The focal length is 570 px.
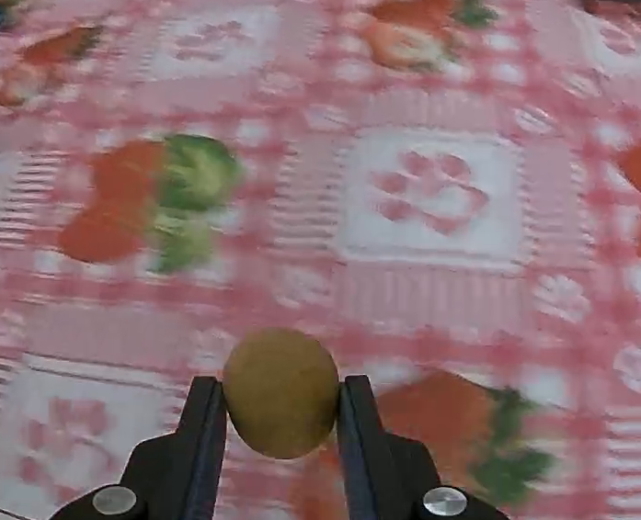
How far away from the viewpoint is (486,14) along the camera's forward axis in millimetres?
297

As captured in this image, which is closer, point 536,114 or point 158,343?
point 158,343

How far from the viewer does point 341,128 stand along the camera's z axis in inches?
10.18

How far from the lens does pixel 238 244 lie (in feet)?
0.750

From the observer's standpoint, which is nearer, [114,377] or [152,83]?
[114,377]

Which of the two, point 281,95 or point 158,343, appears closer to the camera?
point 158,343

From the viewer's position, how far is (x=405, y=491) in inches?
3.24

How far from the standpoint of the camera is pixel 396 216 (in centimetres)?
22.5

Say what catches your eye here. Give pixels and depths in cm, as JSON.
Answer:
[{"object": "kiwi", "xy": [282, 394], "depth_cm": 10.7}]

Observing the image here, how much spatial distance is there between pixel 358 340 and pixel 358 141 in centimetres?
9.8

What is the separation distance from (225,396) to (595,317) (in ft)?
0.467

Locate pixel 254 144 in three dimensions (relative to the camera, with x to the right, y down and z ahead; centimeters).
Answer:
(-3.1, -5.4, 26.1)

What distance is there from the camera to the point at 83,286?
0.749 feet

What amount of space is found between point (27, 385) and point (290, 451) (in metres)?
0.147

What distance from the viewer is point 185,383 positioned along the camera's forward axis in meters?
0.197

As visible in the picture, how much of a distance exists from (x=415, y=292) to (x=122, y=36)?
270 millimetres

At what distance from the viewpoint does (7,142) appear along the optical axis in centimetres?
29.8

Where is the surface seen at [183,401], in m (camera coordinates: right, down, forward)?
(-0.048, 0.051, 0.193)
